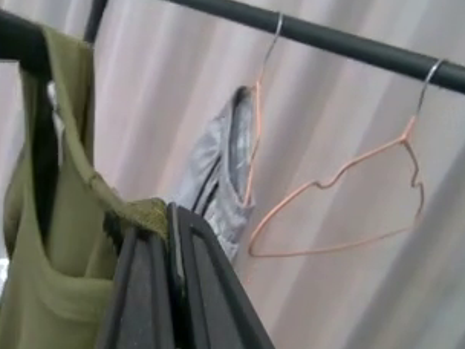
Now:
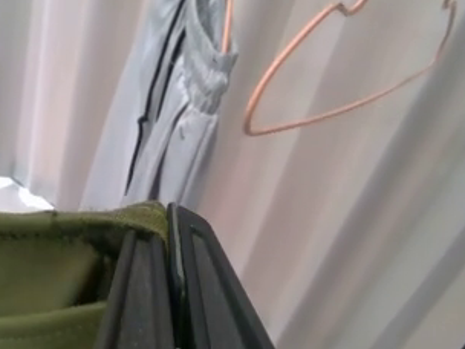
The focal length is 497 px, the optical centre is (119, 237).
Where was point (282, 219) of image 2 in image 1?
[283, 342]
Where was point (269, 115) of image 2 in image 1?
[275, 247]
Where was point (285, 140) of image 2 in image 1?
[290, 269]
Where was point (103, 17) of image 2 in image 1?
[141, 152]
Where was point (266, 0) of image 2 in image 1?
[279, 156]
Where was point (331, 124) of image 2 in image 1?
[329, 262]
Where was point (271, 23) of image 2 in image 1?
[282, 175]
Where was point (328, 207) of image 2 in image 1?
[325, 335]
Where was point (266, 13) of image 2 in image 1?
[279, 166]
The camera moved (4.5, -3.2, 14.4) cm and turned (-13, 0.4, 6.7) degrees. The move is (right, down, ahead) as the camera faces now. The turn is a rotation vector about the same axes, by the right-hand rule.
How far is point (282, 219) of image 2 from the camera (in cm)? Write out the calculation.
In image 1: (283, 342)
Lens distortion: small
With the camera's turn undone = (283, 342) rotated by (13, -0.4, -6.7) degrees = (281, 209)
Parallax in y = 209 - 219 = -10 px
Pixels from centre = 209 - 237 = -28 px
Depth = (focal length * move down - pixels from centre * move ahead) / parallax = (497 * (-3.2) - (-28) * 14.4) / (-10) = (-1590.4 - (-403.2)) / (-10) = -1187.2 / (-10) = 118.7 cm
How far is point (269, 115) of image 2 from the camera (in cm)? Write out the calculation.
In image 1: (275, 247)
Lens distortion: small
With the camera's turn undone = (275, 247) rotated by (13, -0.4, -6.7) degrees = (269, 114)
Parallax in y = 114 - 115 = -1 px, too small to triangulate
Depth ≈ 110.0 cm
